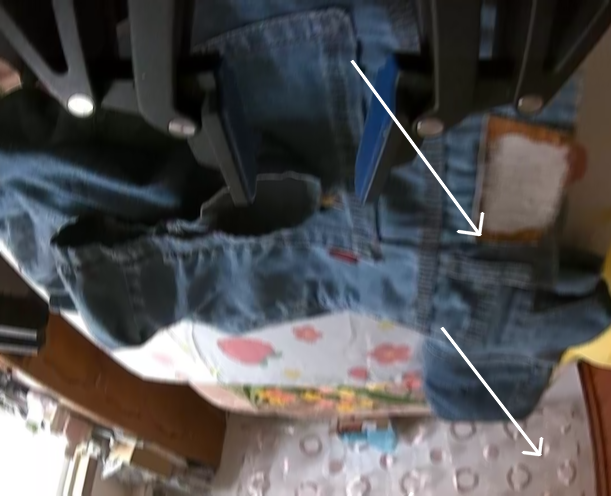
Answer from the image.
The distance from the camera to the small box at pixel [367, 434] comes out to 173.7 centimetres.
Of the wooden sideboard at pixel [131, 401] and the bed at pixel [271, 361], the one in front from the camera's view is the bed.
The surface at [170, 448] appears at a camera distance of 161.3 centimetres.
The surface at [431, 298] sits 20.7 centimetres from the camera.
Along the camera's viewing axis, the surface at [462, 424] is 167.3 centimetres out.
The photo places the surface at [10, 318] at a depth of 12.6 centimetres.
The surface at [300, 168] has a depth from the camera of 18.8 centimetres.
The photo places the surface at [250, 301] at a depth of 27.9 centimetres.
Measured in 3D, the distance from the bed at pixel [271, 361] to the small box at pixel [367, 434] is 163.1 centimetres.
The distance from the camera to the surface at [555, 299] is 21.3 centimetres.
